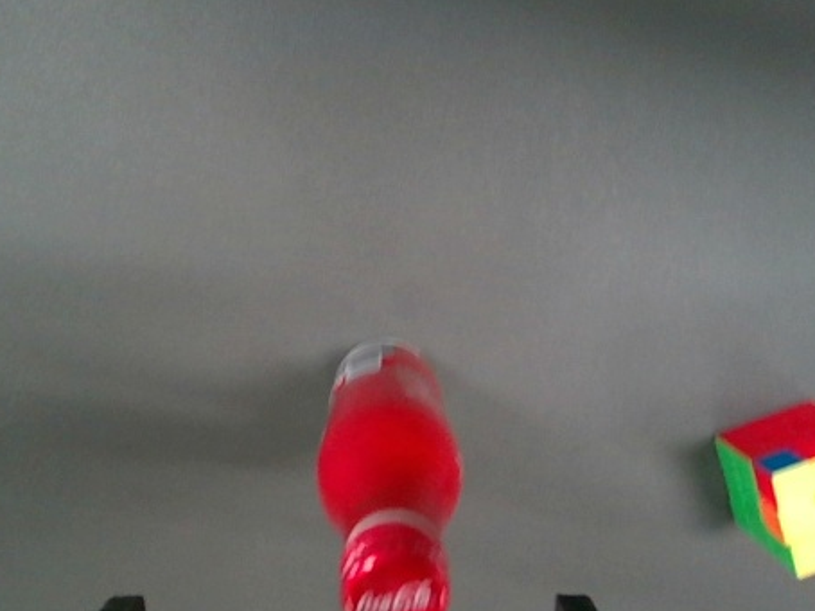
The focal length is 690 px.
Starting at the colourful cube at (810, 487) in the picture, which horizontal direction leads away from the bottle at (390, 487), left or right? right
If every pixel's y is replaced by the image height minus y, which side of the colourful cube at (810, 487) does the bottle at (390, 487) land on, left or right? left
Suppose a person claims the colourful cube at (810, 487) is farther from the lens than the bottle at (390, 487). Is that person right or wrong? right
